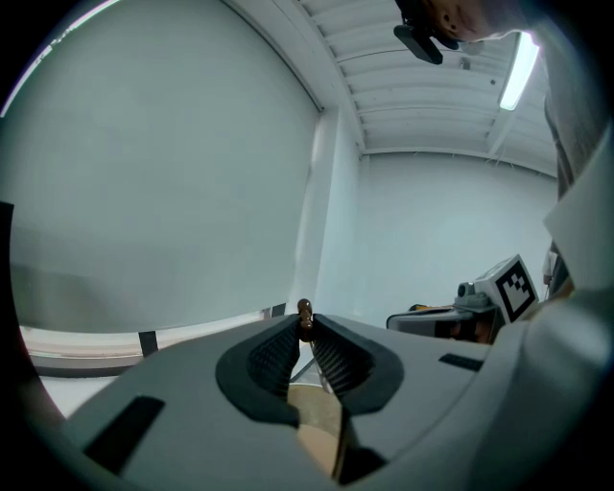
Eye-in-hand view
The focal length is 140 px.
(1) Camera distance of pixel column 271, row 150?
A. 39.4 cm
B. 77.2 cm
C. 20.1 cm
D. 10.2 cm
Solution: B.
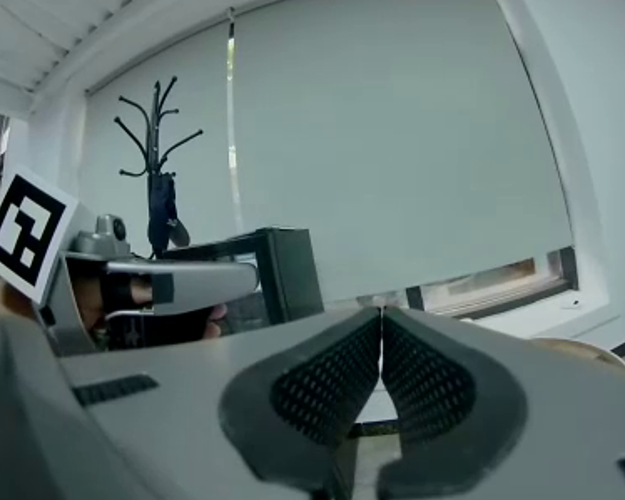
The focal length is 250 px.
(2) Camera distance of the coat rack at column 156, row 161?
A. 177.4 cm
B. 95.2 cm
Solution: B.
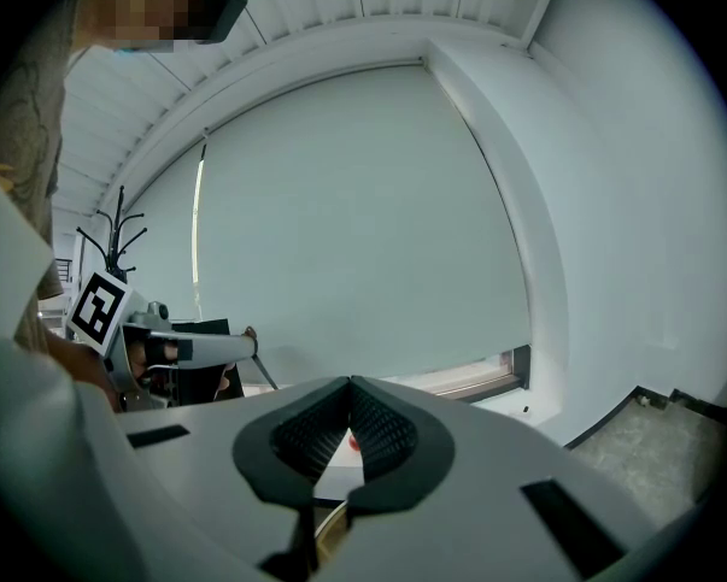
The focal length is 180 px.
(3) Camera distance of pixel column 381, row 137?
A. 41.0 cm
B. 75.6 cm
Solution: B.
